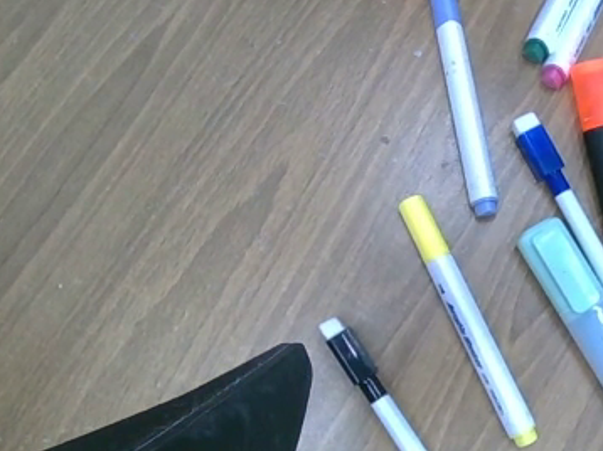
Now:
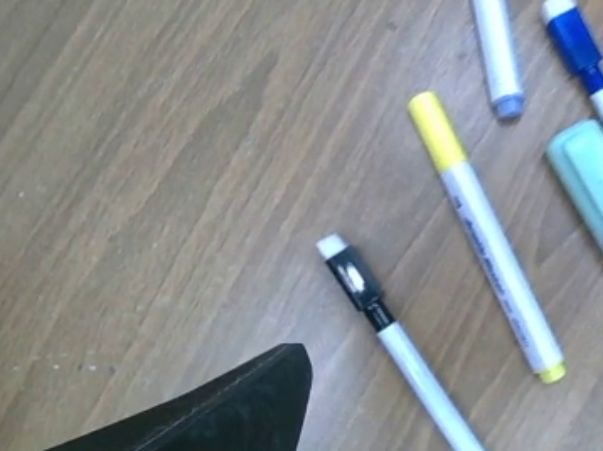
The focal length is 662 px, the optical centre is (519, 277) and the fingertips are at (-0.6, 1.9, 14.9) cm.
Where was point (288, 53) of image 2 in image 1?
[297, 163]
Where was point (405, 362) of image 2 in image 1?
[395, 430]
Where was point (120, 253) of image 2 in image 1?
[144, 336]
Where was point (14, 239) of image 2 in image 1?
[51, 325]
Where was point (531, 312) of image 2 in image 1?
[506, 383]
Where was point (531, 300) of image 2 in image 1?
[506, 373]
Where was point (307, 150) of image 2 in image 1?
[311, 245]
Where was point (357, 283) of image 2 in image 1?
[354, 359]
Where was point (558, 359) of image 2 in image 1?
[530, 425]
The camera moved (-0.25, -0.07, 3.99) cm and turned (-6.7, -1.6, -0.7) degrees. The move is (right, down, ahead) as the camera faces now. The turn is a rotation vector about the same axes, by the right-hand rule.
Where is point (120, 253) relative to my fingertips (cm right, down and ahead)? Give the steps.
Same point in image 1: (144, 336)
Lens distortion: small
Without the rotation = (144, 336) rotated by (6.7, 1.6, 0.7) degrees = (169, 254)
Shift in x = 169 − 120 = 49 px
Pixels from centre = 169 − 519 = -350 px
Depth = (focal length × move right − pixels from centre × move ahead) ÷ shift = (662 × (-0.25) − (-350) × 3.99) ÷ 49 = (-165.5 − (-1396.5)) ÷ 49 = 1231 ÷ 49 = 25.1 cm
Right of the camera ≈ -15.3 cm
Down from the camera ≈ -0.9 cm
From the fingertips = (right, down, depth) − fingertips = (-15.3, -0.9, 25.1) − (-0.6, 1.9, 14.9) = (-14.7, -2.8, 10.2) cm
Between the fingers? no
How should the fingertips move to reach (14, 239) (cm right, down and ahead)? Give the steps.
Same point in image 1: (51, 325)
Lens distortion: small
Without the rotation = (51, 325) rotated by (6.7, 1.6, 0.7) degrees = (79, 242)
Shift in x = 79 − 14 = 65 px
Pixels from centre = 79 − 519 = -440 px
Depth = (focal length × move right − pixels from centre × move ahead) ÷ shift = (662 × (-0.25) − (-440) × 3.99) ÷ 65 = (-165.5 − (-1755.6)) ÷ 65 = 1590.1 ÷ 65 = 24.5 cm
Right of the camera ≈ -19.0 cm
Down from the camera ≈ -1.4 cm
From the fingertips = (right, down, depth) − fingertips = (-19.0, -1.4, 24.5) − (-0.6, 1.9, 14.9) = (-18.4, -3.3, 9.6) cm
Between the fingers? no
